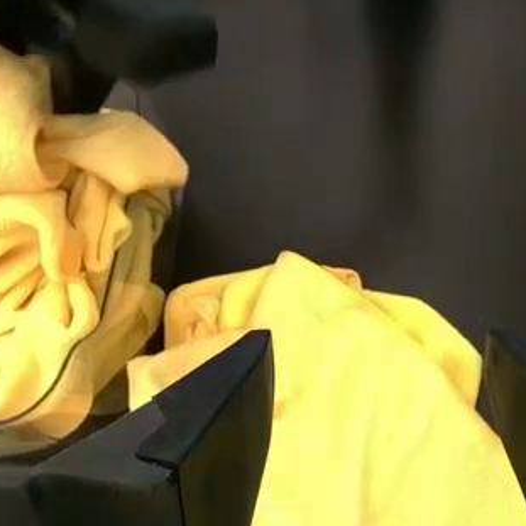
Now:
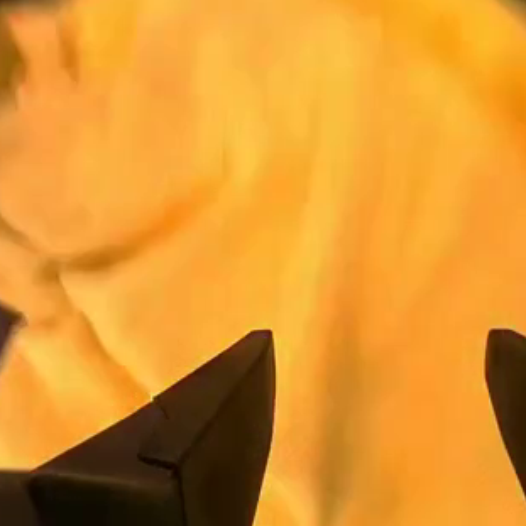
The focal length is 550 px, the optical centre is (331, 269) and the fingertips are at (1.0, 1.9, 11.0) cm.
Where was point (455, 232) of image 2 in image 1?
[420, 435]
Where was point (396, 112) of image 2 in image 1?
[391, 367]
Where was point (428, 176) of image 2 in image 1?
[407, 403]
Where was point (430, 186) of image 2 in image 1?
[408, 409]
